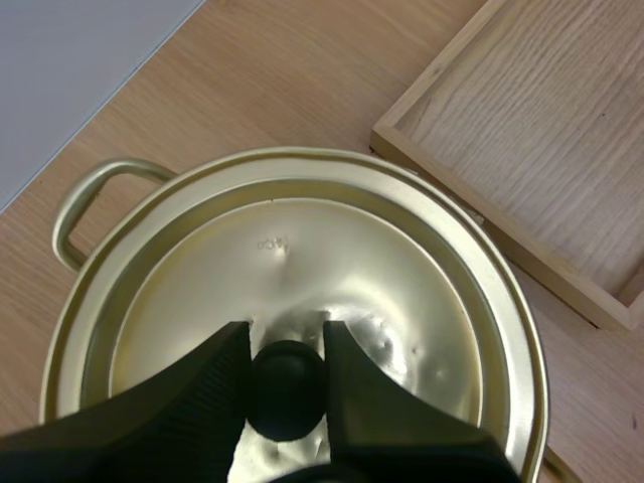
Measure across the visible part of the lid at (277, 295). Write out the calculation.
Physical size ≈ 16.1 cm
Edge pixels: (80, 272), (533, 327)
Apparent size = sqrt((533 - 80)^2 + (327 - 272)^2) = 456 px
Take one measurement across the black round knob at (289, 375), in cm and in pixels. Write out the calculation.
Physical size ≈ 2.7 cm
Edge pixels: (284, 439), (293, 341)
Apparent size = sqrt((293 - 284)^2 + (439 - 341)^2) = 98 px
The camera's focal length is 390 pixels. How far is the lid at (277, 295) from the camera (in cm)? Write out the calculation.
Distance = focal length * physical size / apparent size = 390 * 16.1 / 456 = 13.8 cm
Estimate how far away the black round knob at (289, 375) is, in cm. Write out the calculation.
Distance = focal length * physical size / apparent size = 390 * 2.7 / 98 = 10.7 cm
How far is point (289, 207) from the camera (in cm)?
14.8
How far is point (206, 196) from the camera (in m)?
0.143
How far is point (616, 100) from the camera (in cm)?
21.7
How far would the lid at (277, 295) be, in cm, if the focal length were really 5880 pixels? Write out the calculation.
Distance = focal length * physical size / apparent size = 5880 * 16.1 / 456 = 207.6 cm
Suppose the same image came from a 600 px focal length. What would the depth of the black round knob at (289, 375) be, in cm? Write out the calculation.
Distance = focal length * physical size / apparent size = 600 * 2.7 / 98 = 16.5 cm
